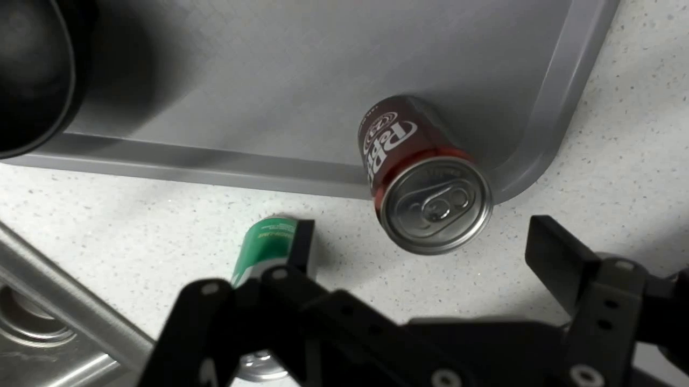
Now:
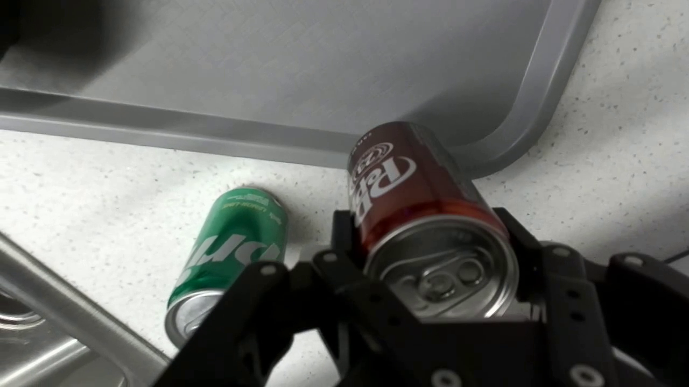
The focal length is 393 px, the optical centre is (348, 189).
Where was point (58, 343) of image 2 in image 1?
[86, 360]
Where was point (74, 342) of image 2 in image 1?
[103, 358]
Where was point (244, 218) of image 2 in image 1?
[277, 246]
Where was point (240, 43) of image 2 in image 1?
[275, 90]
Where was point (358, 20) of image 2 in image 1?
[382, 68]
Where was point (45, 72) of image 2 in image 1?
[100, 118]
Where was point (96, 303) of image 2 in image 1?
[133, 324]
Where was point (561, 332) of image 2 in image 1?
on the gripper
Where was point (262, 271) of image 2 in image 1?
on the gripper
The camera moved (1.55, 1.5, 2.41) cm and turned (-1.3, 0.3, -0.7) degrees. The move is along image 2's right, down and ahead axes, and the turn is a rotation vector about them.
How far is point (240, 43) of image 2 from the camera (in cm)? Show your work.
Same point in image 1: (275, 90)
Lens distortion: small
With the camera's turn undone = (275, 90) rotated by (1.3, -0.3, 0.7) degrees = (274, 79)
Disparity in y = 79 - 43 = 36 px
Pixels from centre = 79 - 189 = -110 px
Depth = (focal length * move down - pixels from centre * move ahead) / disparity = (393 * 1.5 - (-110) * 2.41) / 36 = (589.5 - (-265.1)) / 36 = 854.6 / 36 = 23.7 cm
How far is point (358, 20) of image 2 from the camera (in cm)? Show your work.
Same point in image 1: (382, 68)
Lens distortion: small
With the camera's turn undone = (382, 68) rotated by (1.3, -0.3, 0.7) degrees = (382, 59)
Disparity in y = 59 - 20 = 39 px
Pixels from centre = 59 - 189 = -130 px
Depth = (focal length * move down - pixels from centre * move ahead) / disparity = (393 * 1.5 - (-130) * 2.41) / 39 = (589.5 - (-313.3)) / 39 = 902.8 / 39 = 23.1 cm
